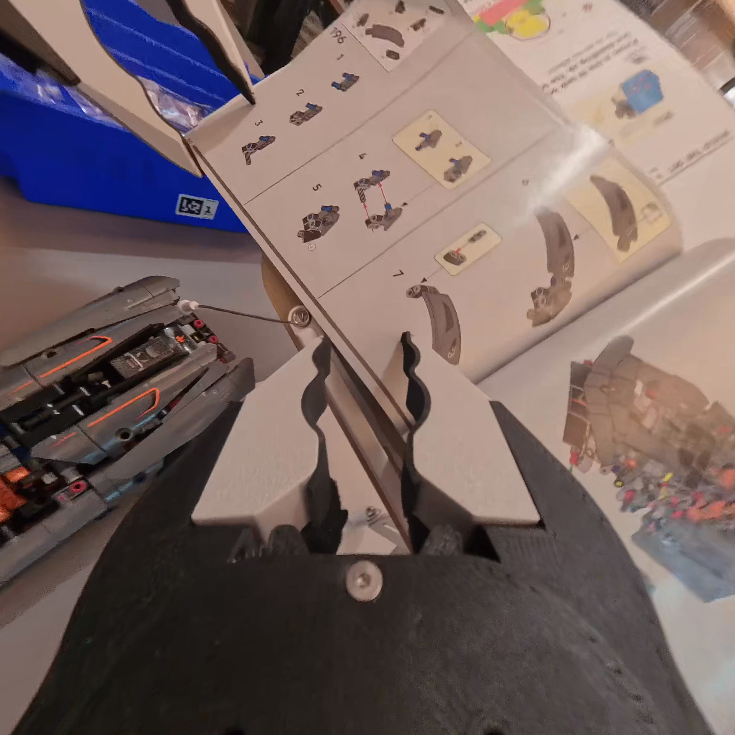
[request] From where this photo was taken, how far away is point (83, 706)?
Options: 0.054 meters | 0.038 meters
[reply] 0.038 meters
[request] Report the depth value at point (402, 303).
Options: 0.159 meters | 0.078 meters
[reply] 0.159 meters
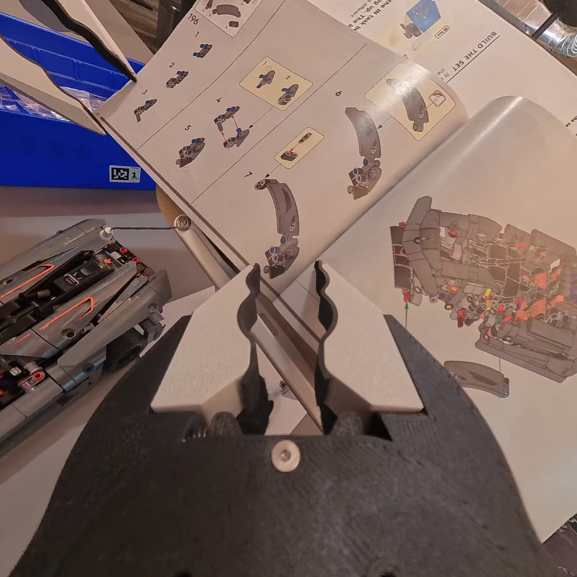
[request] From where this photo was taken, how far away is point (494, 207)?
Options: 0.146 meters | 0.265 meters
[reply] 0.146 meters
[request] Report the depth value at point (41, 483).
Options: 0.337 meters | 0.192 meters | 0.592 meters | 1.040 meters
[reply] 0.192 meters
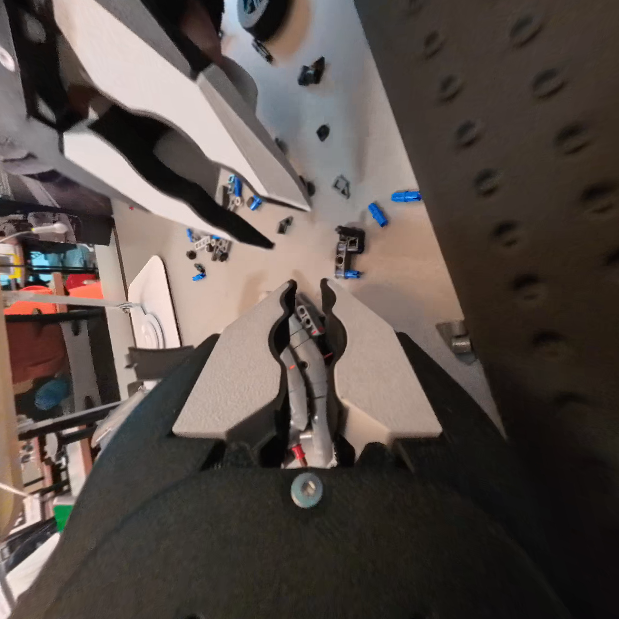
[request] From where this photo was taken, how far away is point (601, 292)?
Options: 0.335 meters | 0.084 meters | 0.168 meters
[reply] 0.084 meters
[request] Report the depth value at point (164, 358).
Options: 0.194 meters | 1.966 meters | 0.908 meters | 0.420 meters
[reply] 0.194 meters
